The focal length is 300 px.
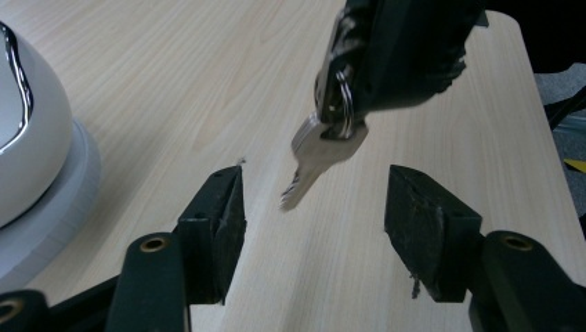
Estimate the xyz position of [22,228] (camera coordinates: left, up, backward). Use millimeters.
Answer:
(155, -36, -171)

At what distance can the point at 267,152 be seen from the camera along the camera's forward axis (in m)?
0.226

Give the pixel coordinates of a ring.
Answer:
(348, 112)

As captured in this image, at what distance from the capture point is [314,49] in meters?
0.313

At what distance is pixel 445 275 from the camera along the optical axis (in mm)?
70

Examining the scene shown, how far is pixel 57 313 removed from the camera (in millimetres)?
61

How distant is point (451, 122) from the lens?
0.821ft

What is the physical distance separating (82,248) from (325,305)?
0.147m

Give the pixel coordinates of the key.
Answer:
(318,155)

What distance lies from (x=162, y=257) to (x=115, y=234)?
0.476ft

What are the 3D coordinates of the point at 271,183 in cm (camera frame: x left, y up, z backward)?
(1.5, -1.2, -20.9)

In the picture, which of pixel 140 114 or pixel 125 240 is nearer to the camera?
pixel 125 240

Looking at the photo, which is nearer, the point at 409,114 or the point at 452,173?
the point at 452,173

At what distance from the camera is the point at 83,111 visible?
0.251 metres

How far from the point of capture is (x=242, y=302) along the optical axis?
161 mm

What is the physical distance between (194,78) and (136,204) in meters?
0.137

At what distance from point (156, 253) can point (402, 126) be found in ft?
0.726

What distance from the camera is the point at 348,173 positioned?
0.215m

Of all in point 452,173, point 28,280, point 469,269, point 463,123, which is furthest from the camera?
point 463,123
